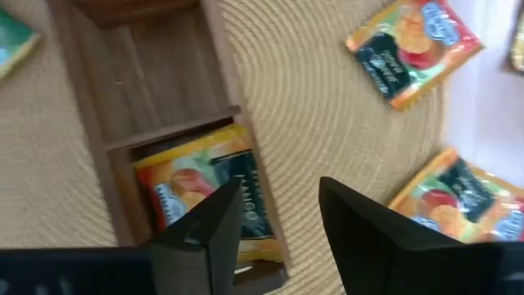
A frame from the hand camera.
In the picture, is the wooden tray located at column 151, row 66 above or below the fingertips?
above
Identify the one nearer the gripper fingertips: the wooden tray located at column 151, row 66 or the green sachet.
wooden tray
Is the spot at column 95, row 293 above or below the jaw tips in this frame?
below
